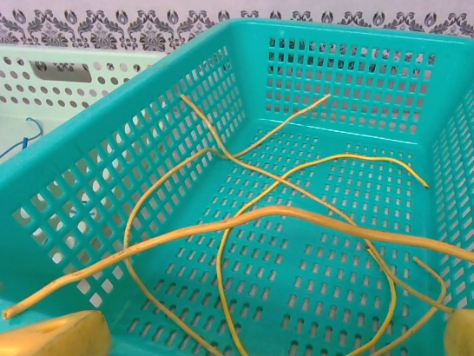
Query: I want to know how far the teal basket at (438, 103) is from the camera.
A: 7 in B: 13 in
Result: B
Query: How far past the fingertips, in the pointing direction, is the white basket at (47, 84)?
A: 6 in B: 25 in C: 13 in
Result: C
Query: Give me the side offset to the white basket at (47, 84), measured from the fingertips.
A: 10 in to the left B: 10 in to the right
Result: A
Query: The teal basket at (438, 103), relative to the gripper: left side or right side?
A: right B: left
Result: A
